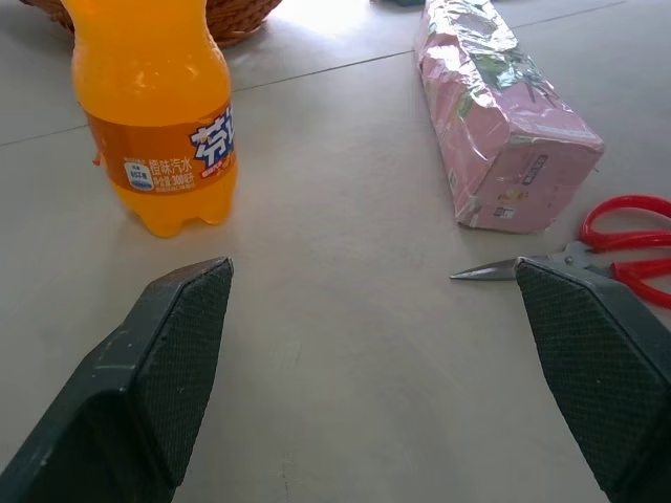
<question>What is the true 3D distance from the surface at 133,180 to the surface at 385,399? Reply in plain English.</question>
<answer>Estimated: 0.132m.</answer>
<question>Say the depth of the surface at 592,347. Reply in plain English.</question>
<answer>The surface at 592,347 sits about 0.071m away.</answer>
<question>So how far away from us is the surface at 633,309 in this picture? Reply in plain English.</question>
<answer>The camera is 0.069m from the surface at 633,309.</answer>
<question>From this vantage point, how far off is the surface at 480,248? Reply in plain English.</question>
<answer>The surface at 480,248 sits about 0.211m away.</answer>
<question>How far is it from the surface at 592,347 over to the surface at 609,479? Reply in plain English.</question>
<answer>approx 0.021m</answer>
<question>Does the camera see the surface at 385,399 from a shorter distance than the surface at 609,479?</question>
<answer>No.</answer>
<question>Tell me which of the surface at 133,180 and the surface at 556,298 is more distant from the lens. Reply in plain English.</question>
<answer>The surface at 133,180 sits farther back.</answer>
